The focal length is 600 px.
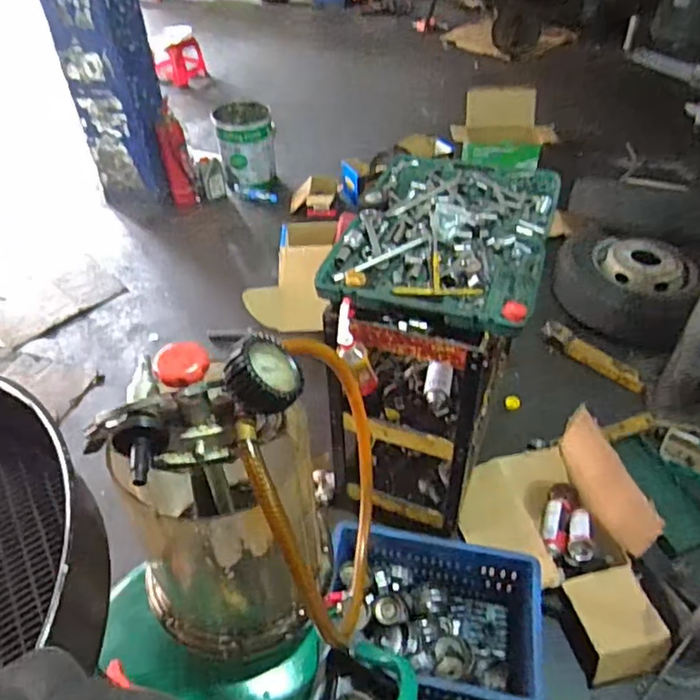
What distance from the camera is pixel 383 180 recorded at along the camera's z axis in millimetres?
1718

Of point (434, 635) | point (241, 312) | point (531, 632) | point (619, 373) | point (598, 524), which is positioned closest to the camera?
point (531, 632)

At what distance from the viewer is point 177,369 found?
526 millimetres

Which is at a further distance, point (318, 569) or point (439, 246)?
point (439, 246)

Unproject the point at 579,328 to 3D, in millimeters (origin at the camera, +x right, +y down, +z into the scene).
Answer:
(935, -87, 2459)

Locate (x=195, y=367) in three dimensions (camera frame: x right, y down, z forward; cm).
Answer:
(-13.6, 1.5, 53.0)

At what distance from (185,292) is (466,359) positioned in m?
1.813

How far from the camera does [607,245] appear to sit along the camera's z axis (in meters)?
2.681

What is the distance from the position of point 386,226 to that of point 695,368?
1254 millimetres

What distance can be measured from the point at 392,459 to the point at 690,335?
108.8cm

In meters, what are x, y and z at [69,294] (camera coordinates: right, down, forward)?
(-1.252, -0.247, 2.696)

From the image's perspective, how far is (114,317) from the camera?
264.5 cm

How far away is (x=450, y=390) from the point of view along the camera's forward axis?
1573mm

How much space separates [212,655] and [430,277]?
0.879 meters

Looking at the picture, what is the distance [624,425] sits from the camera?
6.988ft

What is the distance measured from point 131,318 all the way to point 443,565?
178.3 cm

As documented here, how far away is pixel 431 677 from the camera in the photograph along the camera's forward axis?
1.374 m

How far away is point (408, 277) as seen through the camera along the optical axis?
136.3 centimetres

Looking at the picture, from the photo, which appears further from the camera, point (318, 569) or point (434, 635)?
point (434, 635)

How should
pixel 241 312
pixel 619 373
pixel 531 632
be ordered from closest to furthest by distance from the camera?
pixel 531 632 → pixel 619 373 → pixel 241 312

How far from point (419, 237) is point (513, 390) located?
0.963 m

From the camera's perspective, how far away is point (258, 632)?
731 millimetres

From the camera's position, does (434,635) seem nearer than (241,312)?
Yes
